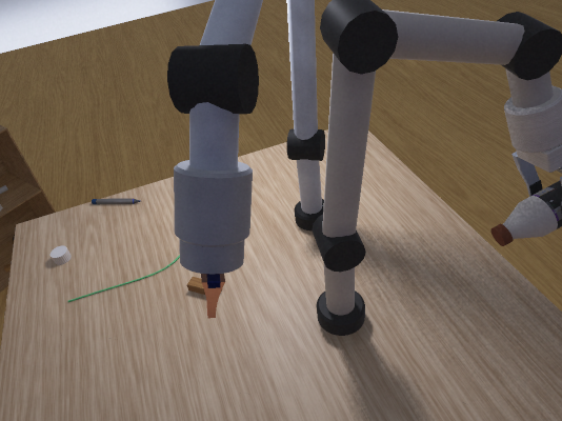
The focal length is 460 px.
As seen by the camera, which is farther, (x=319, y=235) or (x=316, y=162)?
(x=316, y=162)

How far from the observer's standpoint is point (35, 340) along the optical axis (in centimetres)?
77.5

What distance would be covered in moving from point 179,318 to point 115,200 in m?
0.388

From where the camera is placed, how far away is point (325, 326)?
0.717 metres

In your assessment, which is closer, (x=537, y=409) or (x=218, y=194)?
(x=218, y=194)

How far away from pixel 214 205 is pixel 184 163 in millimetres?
53

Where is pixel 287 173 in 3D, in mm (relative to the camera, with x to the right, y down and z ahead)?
(15, -85, 1060)

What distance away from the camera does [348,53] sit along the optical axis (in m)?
0.435

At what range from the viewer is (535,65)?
0.539 meters

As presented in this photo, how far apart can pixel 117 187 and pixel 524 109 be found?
232.5cm

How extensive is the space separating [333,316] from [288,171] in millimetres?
443

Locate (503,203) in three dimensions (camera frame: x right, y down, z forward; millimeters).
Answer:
(1000, -30, 2121)

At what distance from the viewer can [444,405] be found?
62.1cm

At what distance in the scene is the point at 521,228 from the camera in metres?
0.661

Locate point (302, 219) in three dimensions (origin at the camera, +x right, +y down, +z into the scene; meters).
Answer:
(0.041, 0.017, 0.889)

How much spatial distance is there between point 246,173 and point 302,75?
40.0 cm

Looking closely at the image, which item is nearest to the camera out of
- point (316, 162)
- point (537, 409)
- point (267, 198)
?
point (537, 409)

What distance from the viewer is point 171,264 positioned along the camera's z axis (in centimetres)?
87.5

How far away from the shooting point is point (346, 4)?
44.0 cm

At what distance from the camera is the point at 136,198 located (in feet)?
3.455

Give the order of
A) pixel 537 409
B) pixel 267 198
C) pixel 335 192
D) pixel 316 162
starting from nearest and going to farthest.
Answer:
pixel 335 192
pixel 537 409
pixel 316 162
pixel 267 198

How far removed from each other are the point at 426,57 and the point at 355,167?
0.135 m
